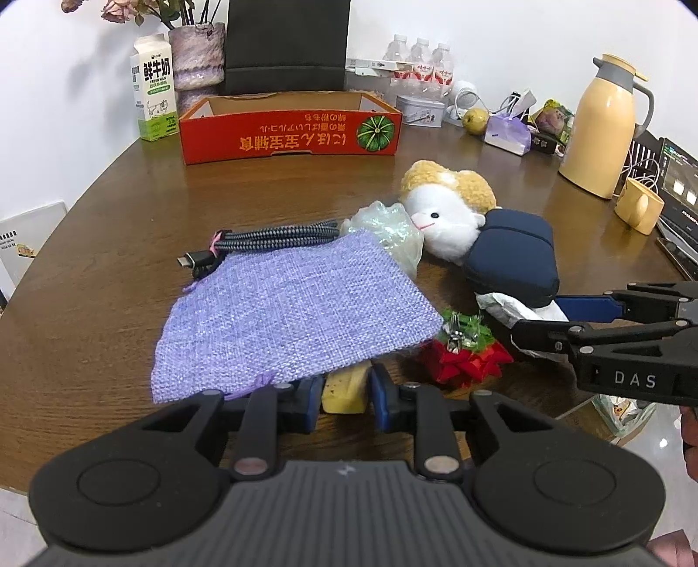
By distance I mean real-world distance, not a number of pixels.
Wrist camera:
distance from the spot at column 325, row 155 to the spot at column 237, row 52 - 35.5 cm.
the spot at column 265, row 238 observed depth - 19.2 cm.
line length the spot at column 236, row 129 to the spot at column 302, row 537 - 46.7 cm.
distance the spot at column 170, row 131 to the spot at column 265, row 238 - 57.4 cm.
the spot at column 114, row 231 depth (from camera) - 28.1 cm.
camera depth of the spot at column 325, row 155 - 45.3 cm.
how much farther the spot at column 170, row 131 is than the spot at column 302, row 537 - 51.3 cm.
